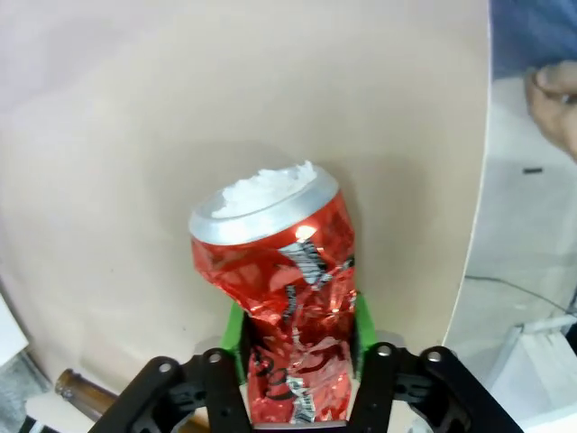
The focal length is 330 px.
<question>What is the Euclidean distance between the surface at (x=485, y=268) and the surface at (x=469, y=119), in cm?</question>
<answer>The Euclidean distance from the surface at (x=485, y=268) to the surface at (x=469, y=119) measures 123.7 cm.</answer>
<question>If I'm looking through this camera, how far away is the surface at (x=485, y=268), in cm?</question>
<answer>Seen from the camera, the surface at (x=485, y=268) lies at a depth of 111.1 cm.</answer>
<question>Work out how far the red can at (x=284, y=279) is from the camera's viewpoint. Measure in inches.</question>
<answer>The red can at (x=284, y=279) is at a depth of 4.0 in.</answer>
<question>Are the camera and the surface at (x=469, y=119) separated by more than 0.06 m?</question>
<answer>yes</answer>
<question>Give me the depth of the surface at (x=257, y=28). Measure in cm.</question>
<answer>The distance between the lens and the surface at (x=257, y=28) is 10.8 cm.</answer>
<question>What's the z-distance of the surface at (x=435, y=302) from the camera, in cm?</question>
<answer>The surface at (x=435, y=302) is at a depth of 14.7 cm.</answer>
